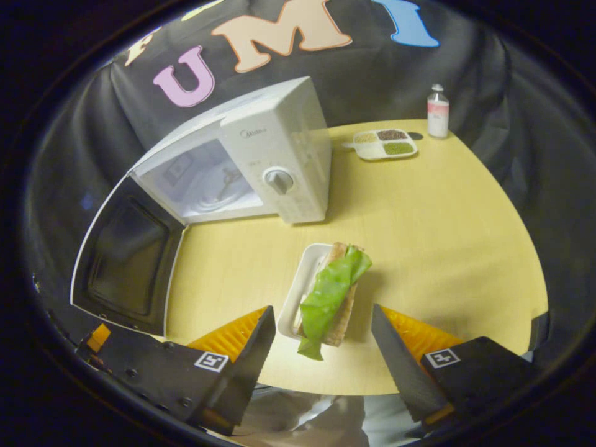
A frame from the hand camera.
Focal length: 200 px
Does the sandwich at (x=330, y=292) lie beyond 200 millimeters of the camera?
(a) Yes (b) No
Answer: b
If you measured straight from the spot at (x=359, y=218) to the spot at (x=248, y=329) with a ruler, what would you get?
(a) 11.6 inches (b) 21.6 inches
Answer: a
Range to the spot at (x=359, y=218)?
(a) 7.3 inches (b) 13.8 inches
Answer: b
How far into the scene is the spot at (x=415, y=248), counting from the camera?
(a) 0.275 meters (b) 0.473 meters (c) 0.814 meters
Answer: a
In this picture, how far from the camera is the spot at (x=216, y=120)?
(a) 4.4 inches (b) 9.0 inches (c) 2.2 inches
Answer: b
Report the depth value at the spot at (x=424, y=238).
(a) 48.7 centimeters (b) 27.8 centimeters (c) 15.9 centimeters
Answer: b
